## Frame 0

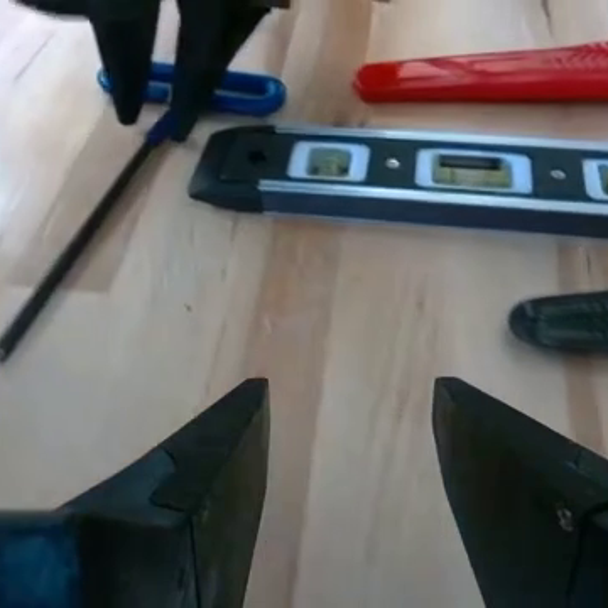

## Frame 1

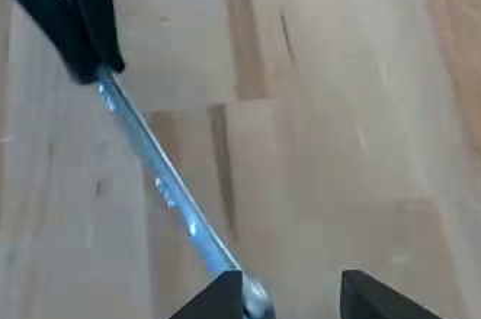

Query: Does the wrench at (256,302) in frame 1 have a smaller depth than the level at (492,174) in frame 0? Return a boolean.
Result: True
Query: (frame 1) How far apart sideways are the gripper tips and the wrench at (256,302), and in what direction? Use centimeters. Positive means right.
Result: -1.0
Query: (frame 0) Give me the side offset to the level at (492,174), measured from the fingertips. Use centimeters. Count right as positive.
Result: 6.2
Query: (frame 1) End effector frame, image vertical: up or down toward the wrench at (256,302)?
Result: down
